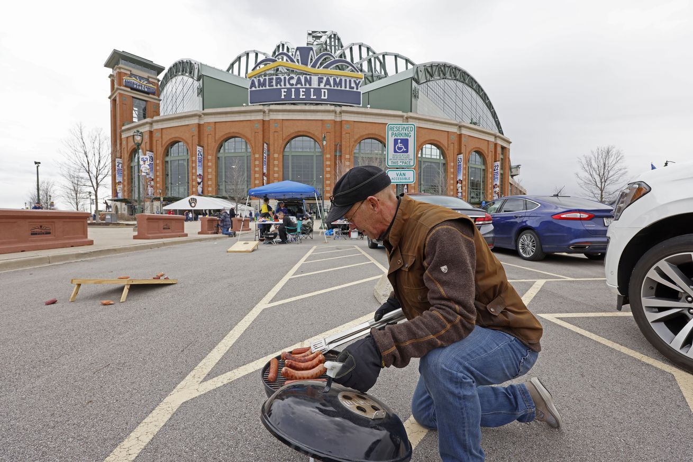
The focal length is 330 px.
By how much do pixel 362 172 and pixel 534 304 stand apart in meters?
3.78

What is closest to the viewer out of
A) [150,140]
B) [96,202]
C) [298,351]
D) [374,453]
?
[374,453]

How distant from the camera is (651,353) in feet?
9.29

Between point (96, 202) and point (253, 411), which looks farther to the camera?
point (96, 202)

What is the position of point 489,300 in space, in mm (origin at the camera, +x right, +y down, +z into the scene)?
(668, 327, 1558)

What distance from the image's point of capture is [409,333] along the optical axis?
1.36 meters

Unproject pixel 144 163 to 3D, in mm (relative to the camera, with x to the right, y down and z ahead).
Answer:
(-13535, -4494, 22250)

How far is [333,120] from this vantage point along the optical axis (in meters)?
48.1

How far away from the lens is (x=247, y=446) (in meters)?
1.72

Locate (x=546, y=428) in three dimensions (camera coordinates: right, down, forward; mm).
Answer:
(1146, 1132, 1903)

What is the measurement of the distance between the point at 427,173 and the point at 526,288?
1951 inches

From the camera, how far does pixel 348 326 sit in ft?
11.4

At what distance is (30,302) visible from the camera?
4527mm

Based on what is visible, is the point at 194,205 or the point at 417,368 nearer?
the point at 417,368

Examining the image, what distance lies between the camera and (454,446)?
4.63ft

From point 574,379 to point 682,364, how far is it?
33.2 inches

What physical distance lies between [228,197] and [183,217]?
3153cm

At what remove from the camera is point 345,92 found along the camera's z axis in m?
47.3

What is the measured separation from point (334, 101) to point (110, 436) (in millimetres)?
49534

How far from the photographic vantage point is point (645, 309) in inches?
107

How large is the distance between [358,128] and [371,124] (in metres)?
1.99

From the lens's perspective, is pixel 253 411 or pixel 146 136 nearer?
pixel 253 411

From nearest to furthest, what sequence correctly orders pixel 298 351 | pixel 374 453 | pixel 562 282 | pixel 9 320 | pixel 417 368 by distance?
pixel 374 453, pixel 298 351, pixel 417 368, pixel 9 320, pixel 562 282
